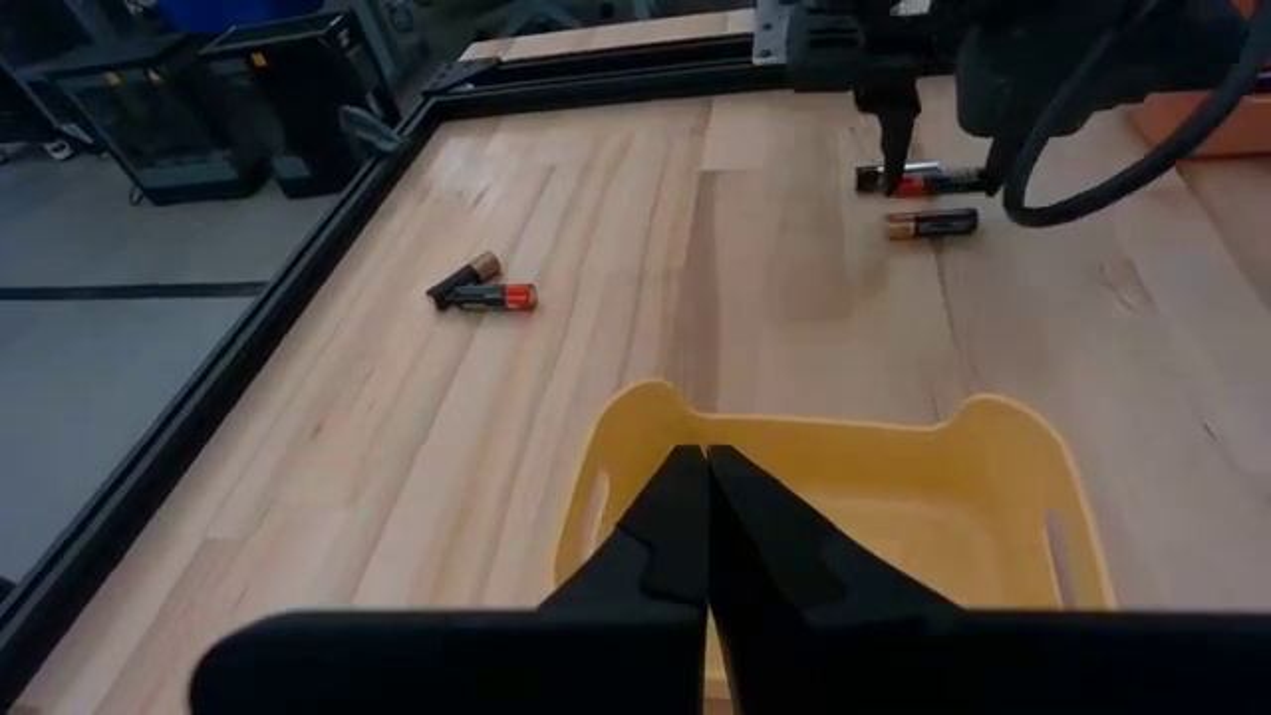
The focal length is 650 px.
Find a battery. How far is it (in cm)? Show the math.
Position in the image: (956, 221)
Edges: (887, 227), (978, 221)
Size in the image = √((978 - 887)² + (227 - 221)²) = 91 px
True size ≈ 4.8 cm
Depth = focal length × true size / size in the image = 650 × 4.8 / 91 = 34.3 cm
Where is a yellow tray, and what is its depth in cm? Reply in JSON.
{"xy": [956, 495], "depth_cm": 24.4}
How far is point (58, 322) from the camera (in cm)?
205.1
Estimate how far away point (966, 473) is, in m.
0.234
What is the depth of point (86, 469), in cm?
155.1
